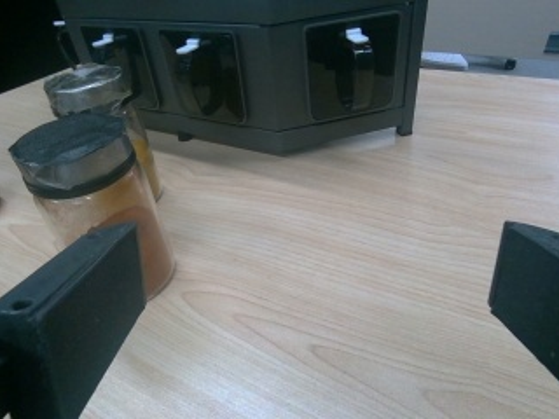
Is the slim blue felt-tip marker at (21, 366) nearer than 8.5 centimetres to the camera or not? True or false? I don't see any slim blue felt-tip marker in this image.
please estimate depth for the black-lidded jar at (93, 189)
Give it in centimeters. 21 centimetres
